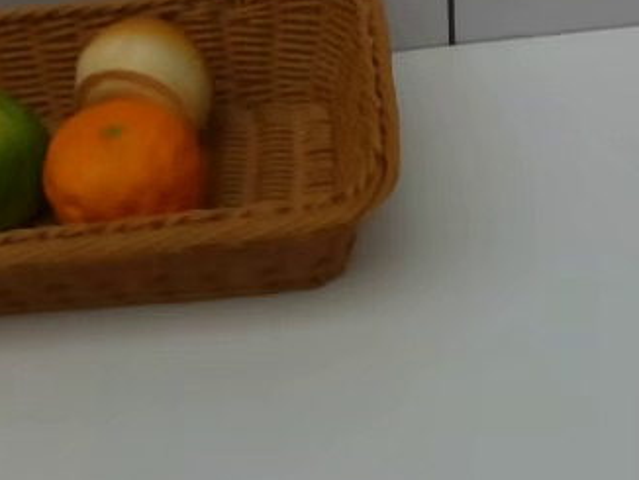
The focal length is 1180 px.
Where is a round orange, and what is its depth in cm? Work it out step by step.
Position in the image: (124, 157)
Edges: (44, 169), (201, 148)
Apparent span = √((201 − 44)² + (169 − 148)²) = 158 px
Actual span ≈ 7.3 cm
Depth = focal length × actual span ÷ apparent span = 1180 × 7.3 ÷ 158 = 54.5 cm
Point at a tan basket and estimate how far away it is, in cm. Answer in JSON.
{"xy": [302, 128], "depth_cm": 63.0}
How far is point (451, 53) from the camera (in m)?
0.678
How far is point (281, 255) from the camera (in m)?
0.516
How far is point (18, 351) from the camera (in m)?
0.542
